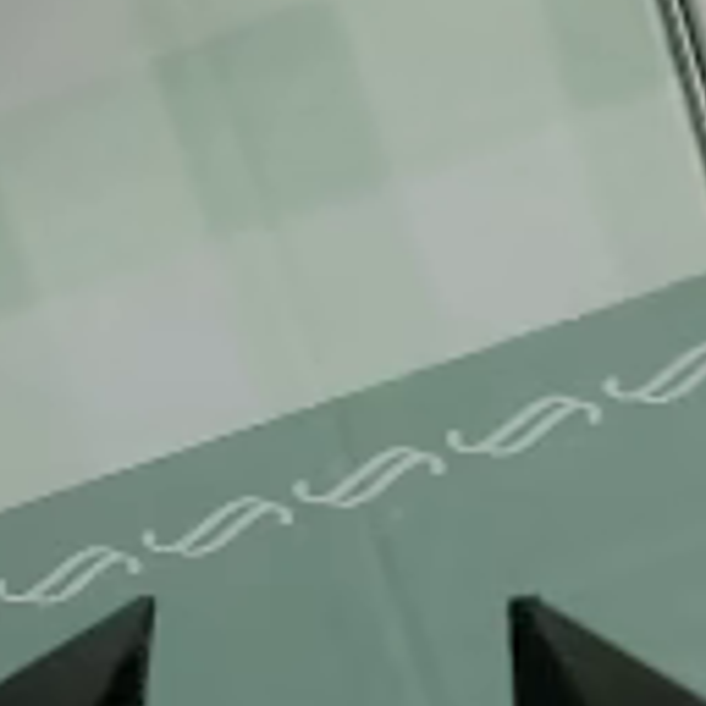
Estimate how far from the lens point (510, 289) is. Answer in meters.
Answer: 0.278
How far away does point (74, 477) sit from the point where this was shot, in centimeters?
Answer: 28.3
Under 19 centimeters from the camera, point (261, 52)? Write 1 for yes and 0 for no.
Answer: 0
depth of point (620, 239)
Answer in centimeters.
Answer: 27.7
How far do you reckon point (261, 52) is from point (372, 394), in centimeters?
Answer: 7.8
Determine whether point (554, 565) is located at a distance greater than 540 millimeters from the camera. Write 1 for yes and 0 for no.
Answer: 0
